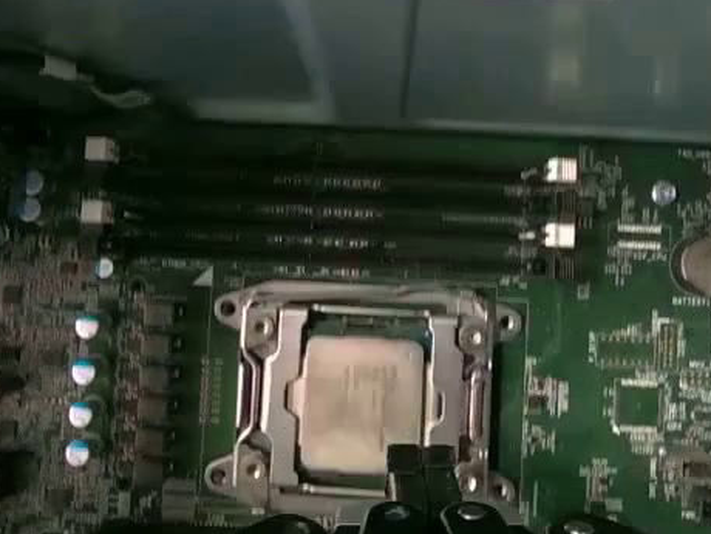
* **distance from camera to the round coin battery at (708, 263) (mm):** 198
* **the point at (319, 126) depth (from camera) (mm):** 210
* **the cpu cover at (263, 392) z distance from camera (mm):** 205
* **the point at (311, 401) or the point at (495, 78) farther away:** point at (311, 401)
